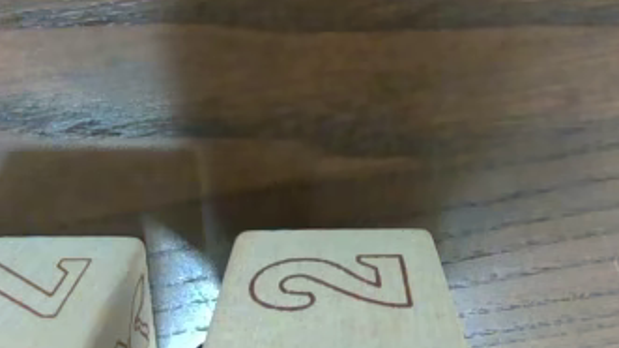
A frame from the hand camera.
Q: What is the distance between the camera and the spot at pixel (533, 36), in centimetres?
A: Approximately 9.1 cm
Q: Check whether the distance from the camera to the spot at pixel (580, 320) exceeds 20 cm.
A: No
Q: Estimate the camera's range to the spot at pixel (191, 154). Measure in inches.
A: Approximately 3.9 in
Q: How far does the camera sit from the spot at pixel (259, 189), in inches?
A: Approximately 4.0 in
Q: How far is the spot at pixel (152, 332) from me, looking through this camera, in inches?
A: Approximately 4.3 in
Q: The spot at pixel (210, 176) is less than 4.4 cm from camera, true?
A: No
